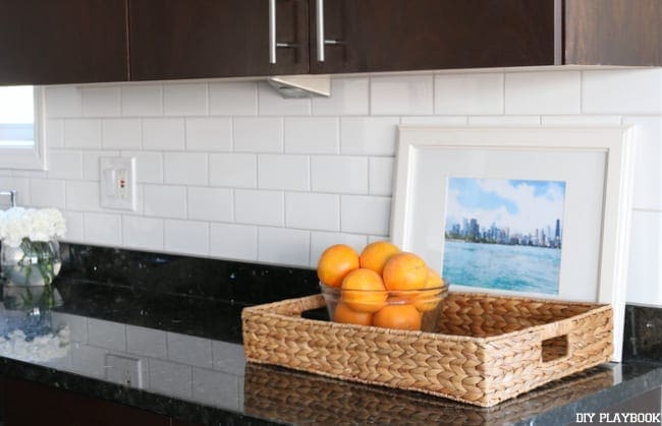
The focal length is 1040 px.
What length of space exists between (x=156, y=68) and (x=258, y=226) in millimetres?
491

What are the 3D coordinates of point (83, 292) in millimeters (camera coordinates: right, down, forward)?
(-651, 209, 2721)

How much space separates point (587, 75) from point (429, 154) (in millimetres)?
366

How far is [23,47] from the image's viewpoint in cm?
239

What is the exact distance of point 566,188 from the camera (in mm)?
1929

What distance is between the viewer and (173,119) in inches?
103

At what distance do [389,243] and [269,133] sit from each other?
0.57 meters

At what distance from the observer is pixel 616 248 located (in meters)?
1.86

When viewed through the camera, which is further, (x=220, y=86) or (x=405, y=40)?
(x=220, y=86)

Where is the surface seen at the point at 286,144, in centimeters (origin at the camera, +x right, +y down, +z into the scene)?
(-10, -16, 238)

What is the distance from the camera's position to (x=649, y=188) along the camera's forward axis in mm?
1854

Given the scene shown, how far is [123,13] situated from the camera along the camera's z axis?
7.24 ft

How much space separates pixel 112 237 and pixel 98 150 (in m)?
0.24

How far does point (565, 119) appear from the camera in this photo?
1.94 metres

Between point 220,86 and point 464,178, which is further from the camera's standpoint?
point 220,86

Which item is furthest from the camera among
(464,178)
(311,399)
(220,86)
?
(220,86)

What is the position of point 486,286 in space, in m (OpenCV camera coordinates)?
(0.30, 0.14, 2.03)

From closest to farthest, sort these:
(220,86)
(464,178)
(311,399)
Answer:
(311,399)
(464,178)
(220,86)

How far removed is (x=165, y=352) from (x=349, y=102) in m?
0.67

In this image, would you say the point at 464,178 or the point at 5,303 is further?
the point at 5,303

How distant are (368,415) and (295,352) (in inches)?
10.6

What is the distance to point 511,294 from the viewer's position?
199cm

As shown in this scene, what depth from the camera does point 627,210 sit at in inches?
73.3
